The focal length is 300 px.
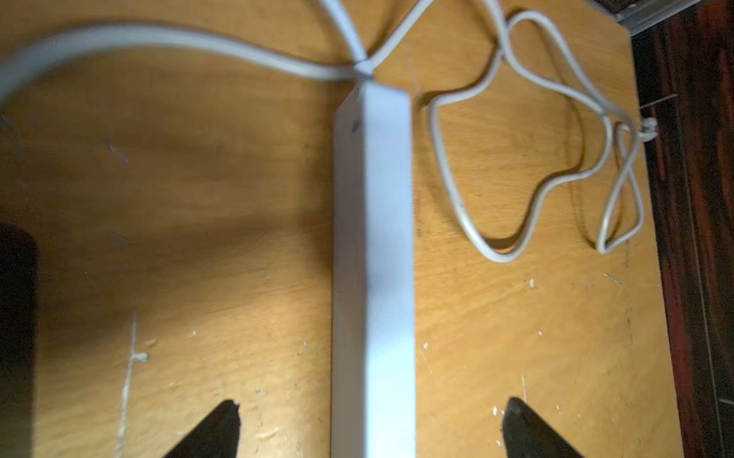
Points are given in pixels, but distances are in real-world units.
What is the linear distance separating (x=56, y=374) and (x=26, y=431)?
1.8cm

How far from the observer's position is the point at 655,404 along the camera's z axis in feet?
1.360

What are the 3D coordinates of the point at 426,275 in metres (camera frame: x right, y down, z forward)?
(0.041, 0.031, 0.207)

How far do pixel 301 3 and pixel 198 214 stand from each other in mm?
126

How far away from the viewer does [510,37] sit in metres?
0.289

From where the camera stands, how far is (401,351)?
13.4 centimetres

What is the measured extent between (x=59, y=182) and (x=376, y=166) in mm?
124

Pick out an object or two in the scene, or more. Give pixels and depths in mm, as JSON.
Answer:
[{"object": "power strip", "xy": [373, 251], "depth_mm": 133}]

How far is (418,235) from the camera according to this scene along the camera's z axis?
0.206 meters

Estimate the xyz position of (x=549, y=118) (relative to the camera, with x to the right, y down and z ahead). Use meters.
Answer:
(0.191, -0.107, 0.318)

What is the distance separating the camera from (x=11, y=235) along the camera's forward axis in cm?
10.4

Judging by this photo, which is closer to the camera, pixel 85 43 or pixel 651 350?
pixel 85 43

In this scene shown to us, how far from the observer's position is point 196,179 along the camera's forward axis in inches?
5.41

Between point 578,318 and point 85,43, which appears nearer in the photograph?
point 85,43

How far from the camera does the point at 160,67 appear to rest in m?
0.135

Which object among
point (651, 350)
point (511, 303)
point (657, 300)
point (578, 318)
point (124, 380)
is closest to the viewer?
point (124, 380)

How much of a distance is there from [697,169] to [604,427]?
392mm

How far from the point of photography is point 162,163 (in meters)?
0.131
